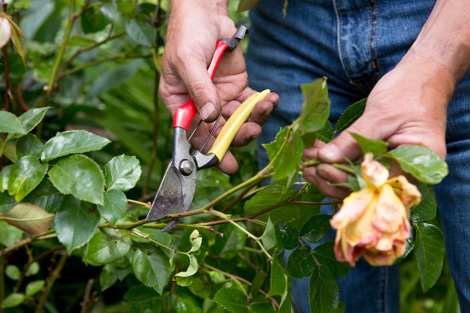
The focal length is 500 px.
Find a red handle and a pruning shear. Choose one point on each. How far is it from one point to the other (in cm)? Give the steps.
Red handle: pixel (190, 106), depth ~ 51.0 cm
Pruning shear: pixel (198, 160), depth ~ 50.3 cm
Gap across the image ~ 5.5 cm
Depth gap = 51.0 - 50.3 = 0.7 cm
Distance = sqrt(gap across the image**2 + depth gap**2) = sqrt(5.5**2 + 0.7**2) = 5.5 cm
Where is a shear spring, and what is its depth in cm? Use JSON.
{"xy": [211, 131], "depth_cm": 55.7}
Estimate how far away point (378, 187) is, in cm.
33.8
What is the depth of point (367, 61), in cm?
55.5
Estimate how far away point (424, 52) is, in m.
0.408
